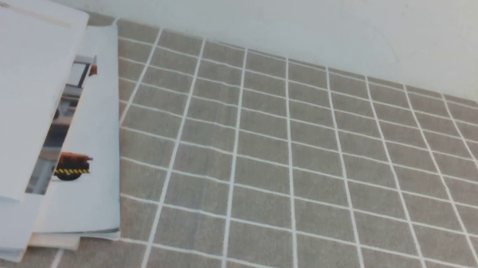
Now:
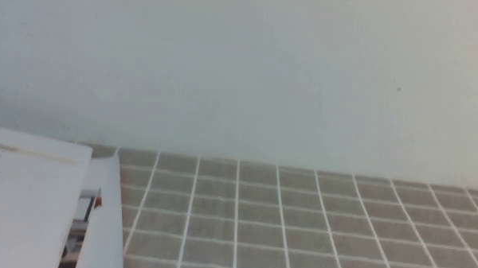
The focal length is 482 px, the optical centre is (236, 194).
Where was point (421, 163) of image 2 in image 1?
[438, 70]
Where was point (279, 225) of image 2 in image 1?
[284, 117]
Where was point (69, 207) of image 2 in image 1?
[63, 69]
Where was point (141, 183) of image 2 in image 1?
[140, 57]
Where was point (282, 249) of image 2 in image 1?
[285, 140]
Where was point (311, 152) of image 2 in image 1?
[324, 45]
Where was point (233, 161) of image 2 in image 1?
[240, 48]
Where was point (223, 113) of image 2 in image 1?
out of view
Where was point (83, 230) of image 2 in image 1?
[76, 95]
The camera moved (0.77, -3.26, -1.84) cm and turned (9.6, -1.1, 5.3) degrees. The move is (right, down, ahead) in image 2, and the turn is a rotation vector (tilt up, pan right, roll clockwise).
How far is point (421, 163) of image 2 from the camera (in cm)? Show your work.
Same point in image 1: (438, 70)
Lens distortion: small
With the camera's turn undone = (438, 70) rotated by (-9.6, 1.1, -5.3) degrees = (434, 135)
Disparity in y = 135 - 163 = -28 px
Pixels from centre = 135 - 194 = -59 px
Depth = (focal length × move down - pixels from centre × move ahead) / disparity = (482 × (-3.26) - (-59) × (-1.84)) / (-28) = (-1571.32 - 108.56) / (-28) = -1679.88 / (-28) = 60.0 cm
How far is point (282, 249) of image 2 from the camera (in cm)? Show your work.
Same point in image 1: (285, 140)
Lens distortion: small
With the camera's turn undone = (285, 140) rotated by (-9.6, 1.1, -5.3) degrees = (293, 216)
Disparity in y = 216 - 249 = -33 px
Pixels from centre = 216 - 194 = 22 px
Depth = (focal length × move down - pixels from centre × move ahead) / disparity = (482 × (-3.26) - 22 × (-1.84)) / (-33) = (-1571.32 - (-40.48)) / (-33) = -1530.84 / (-33) = 46.4 cm
